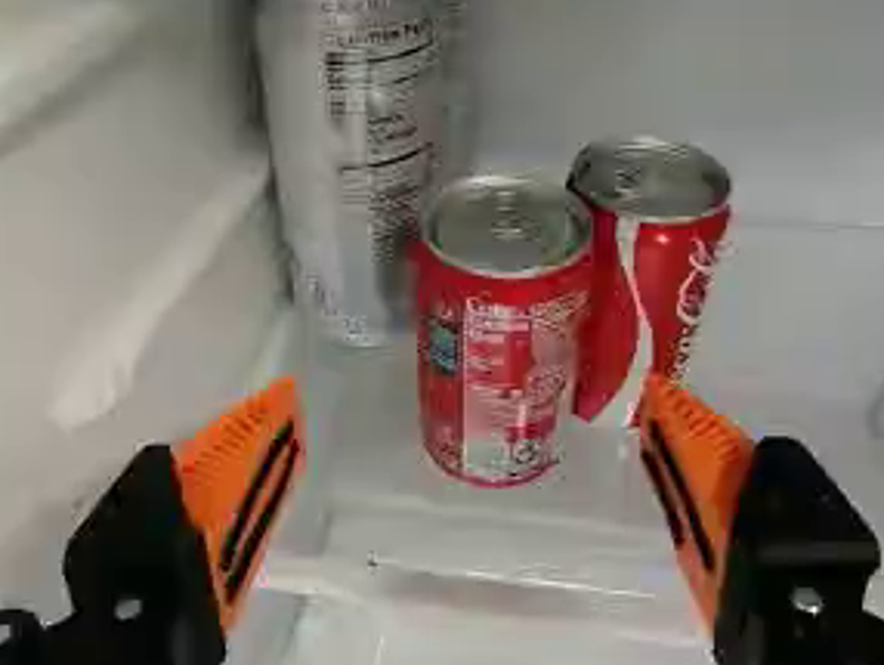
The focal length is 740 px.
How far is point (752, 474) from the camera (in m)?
0.136
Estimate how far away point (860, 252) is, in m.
0.442
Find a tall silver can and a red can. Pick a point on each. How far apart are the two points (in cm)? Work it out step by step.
Tall silver can: pixel (350, 57), depth ~ 25.1 cm
Red can: pixel (508, 242), depth ~ 23.3 cm
Difference in the image plane ~ 8.3 cm
Depth difference = 25.1 - 23.3 = 1.8 cm
Straight-line distance = sqrt(difference in the image plane**2 + depth difference**2) = sqrt(8.3**2 + 1.8**2) = 8.5 cm
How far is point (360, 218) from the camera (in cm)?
28.8
